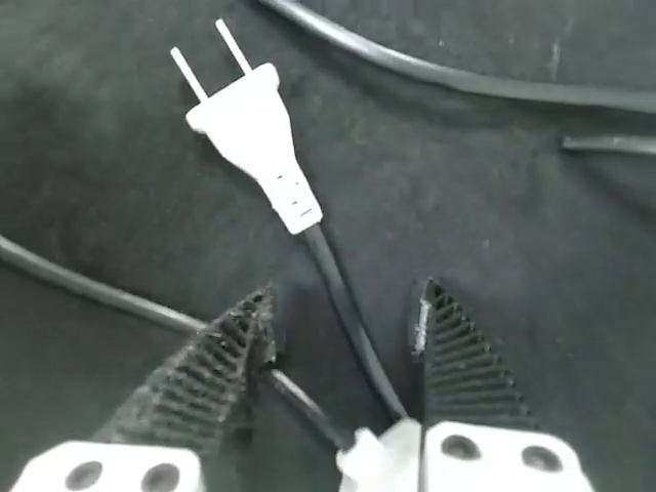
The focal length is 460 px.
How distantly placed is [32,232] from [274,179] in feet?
0.232

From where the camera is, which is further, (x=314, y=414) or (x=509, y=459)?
(x=314, y=414)

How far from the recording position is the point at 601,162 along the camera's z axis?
0.129 meters

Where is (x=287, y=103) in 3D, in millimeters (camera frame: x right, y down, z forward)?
(-9, -37, 127)

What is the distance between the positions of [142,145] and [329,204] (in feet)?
0.176

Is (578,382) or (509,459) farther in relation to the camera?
(578,382)

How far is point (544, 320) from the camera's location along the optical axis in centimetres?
13.4

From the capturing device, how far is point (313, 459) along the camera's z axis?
0.138 meters

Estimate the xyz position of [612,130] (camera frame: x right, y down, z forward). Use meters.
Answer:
(0.080, -0.030, 0.128)

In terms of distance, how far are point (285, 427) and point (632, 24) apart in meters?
0.148

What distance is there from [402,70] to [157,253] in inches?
3.32

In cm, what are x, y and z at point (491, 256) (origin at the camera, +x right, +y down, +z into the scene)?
(4.8, 0.5, 13.2)

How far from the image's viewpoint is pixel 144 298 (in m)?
0.133

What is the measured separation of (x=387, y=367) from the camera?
135 millimetres

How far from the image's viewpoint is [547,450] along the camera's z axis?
0.247 ft

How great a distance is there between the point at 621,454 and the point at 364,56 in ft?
0.452

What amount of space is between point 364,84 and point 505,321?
0.255 ft

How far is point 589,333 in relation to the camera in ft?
0.440

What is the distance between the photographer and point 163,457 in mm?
73

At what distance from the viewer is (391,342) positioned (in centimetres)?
13.4

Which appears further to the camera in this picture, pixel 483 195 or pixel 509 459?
pixel 483 195
